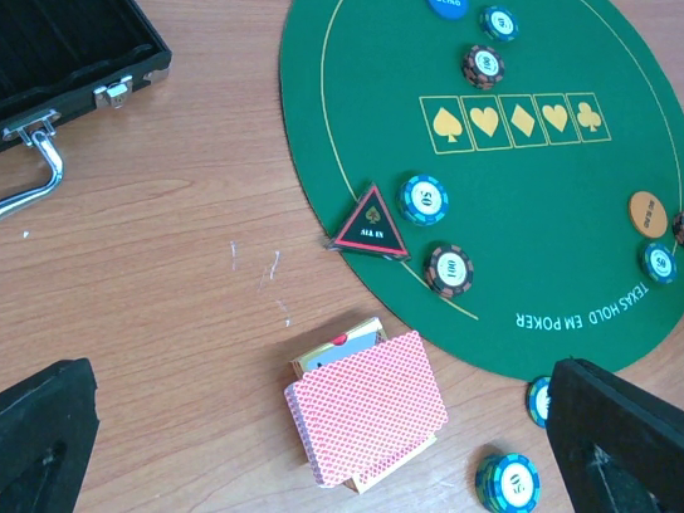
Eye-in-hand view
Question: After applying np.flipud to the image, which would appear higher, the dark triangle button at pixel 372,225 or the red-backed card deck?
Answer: The red-backed card deck.

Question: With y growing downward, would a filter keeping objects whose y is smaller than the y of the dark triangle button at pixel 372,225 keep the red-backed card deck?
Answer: No.

